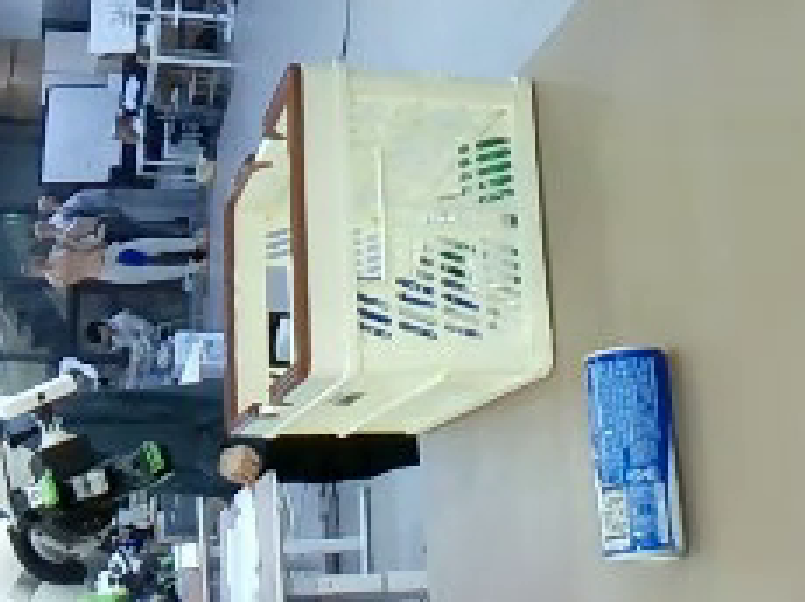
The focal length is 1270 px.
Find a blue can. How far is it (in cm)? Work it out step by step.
Pixel: (631, 393)
Edge pixels: (625, 347), (644, 557)
Size in pixels = sqrt((644 - 625)^2 + (557 - 347)^2) = 211 px
True size ≈ 12.9 cm
Depth = focal length * true size / size in pixels = 1270 * 12.9 / 211 = 77.6 cm
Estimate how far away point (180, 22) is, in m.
5.34
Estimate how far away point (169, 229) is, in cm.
534.9
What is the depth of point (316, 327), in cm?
91.5
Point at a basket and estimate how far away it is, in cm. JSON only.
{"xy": [390, 285], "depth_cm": 94.8}
